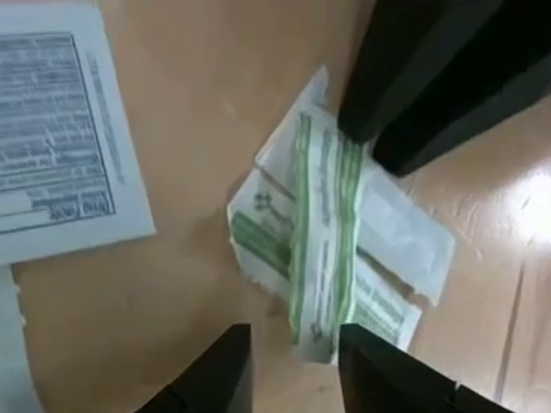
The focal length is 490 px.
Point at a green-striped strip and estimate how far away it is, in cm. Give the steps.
Position in the image: (251, 235)
Edge pixels: (233, 223), (288, 262)
Span in pixels = sqrt((288 - 233)^2 + (262 - 223)^2) = 67 px
Real span ≈ 1.6 cm
Depth = focal length * real span / span in pixels = 490 * 1.6 / 67 = 11.7 cm
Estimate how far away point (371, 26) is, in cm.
11.4
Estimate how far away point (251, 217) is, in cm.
11.1
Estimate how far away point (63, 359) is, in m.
0.094
